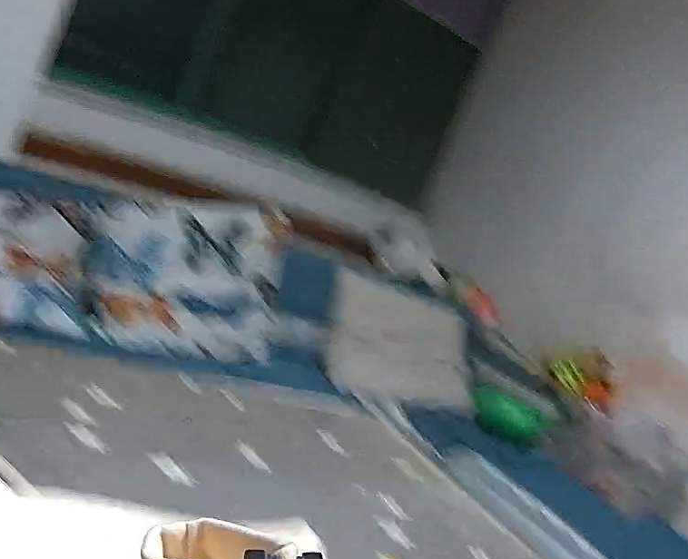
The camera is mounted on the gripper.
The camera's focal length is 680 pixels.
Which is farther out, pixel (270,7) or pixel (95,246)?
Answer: pixel (270,7)
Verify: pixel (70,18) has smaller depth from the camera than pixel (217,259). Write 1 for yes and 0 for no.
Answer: 0
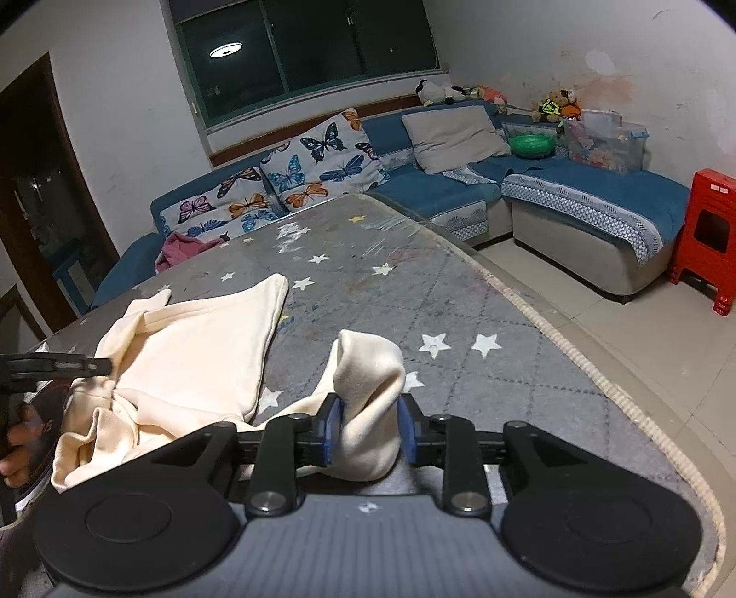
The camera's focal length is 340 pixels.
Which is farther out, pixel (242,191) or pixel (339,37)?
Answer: pixel (339,37)
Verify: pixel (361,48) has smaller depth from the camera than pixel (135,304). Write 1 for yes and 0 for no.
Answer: 0
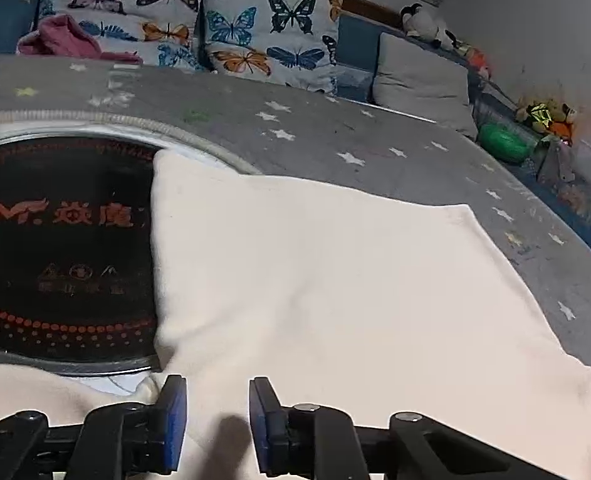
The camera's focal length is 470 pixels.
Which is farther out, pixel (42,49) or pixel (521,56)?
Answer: pixel (521,56)
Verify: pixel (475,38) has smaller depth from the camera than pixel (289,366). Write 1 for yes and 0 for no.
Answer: 0
